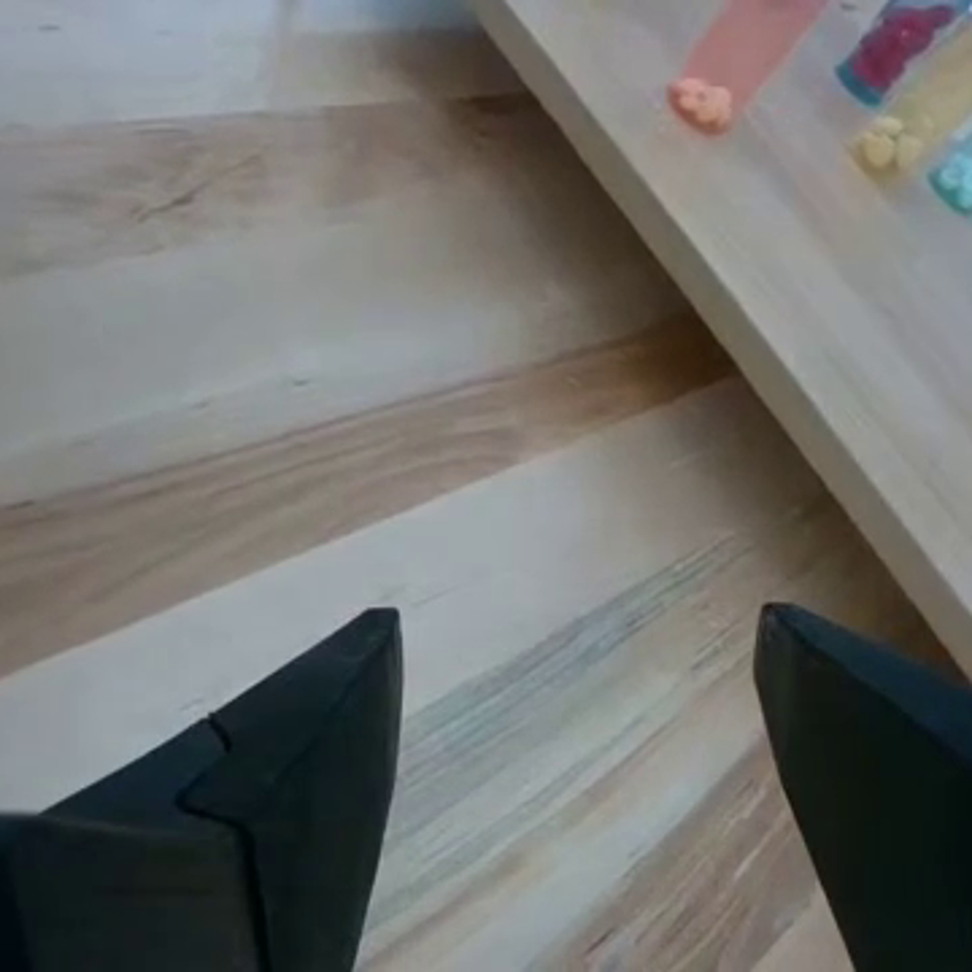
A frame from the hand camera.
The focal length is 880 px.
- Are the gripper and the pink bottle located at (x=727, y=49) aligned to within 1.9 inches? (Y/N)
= N
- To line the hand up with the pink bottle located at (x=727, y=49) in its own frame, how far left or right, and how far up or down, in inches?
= right by 2.3; up by 3.6
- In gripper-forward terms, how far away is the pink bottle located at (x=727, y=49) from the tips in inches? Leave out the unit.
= 7.8
